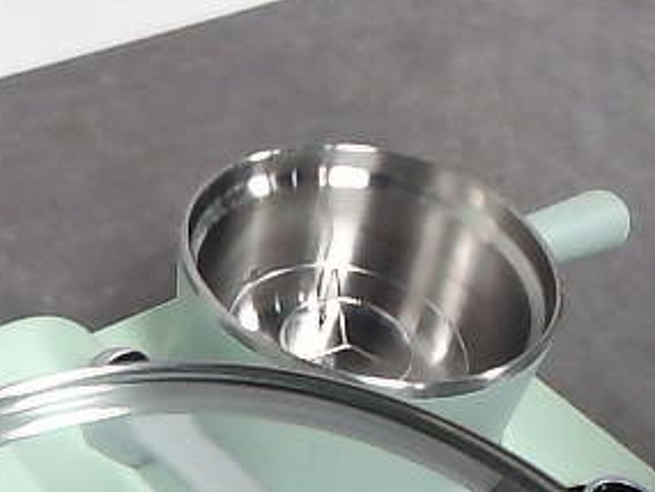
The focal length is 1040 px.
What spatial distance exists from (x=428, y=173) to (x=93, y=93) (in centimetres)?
36.3

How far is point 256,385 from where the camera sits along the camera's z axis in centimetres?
18.6

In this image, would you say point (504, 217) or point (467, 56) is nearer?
point (504, 217)

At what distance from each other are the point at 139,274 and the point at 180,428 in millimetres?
242

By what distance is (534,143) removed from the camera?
0.809 metres

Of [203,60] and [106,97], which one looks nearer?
[106,97]

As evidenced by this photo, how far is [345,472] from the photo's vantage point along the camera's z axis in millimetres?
397

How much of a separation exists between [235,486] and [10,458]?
0.092m

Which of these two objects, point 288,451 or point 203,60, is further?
point 203,60

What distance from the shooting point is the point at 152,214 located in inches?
26.14

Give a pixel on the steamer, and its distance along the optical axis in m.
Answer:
(373, 281), 0.495 m

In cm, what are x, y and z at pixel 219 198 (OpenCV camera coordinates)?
(-4.6, -2.0, 44.9)

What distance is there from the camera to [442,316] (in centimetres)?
48.4

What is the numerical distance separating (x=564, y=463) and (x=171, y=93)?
432 millimetres

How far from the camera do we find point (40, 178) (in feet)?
2.212

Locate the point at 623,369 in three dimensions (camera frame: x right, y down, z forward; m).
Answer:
(0.169, 0.072, 0.629)

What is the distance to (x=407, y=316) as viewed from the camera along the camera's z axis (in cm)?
48.9

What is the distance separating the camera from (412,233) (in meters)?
0.492
